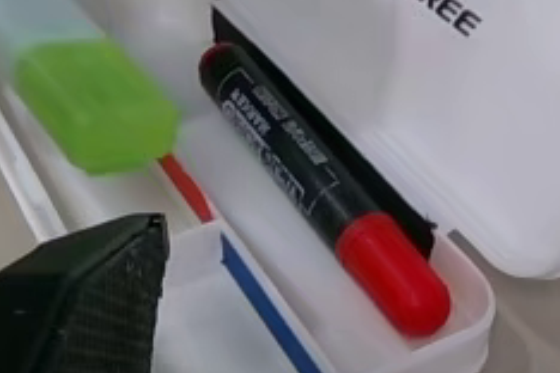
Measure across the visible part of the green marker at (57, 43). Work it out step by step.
Physical span ≈ 2.5 cm
Opposite edges: (10, 84), (86, 19)
Apparent span = sqrt((86 - 10)^2 + (84 - 19)^2) = 100 px
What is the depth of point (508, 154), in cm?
21.2
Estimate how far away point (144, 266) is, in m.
0.096
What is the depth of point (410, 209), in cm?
21.6
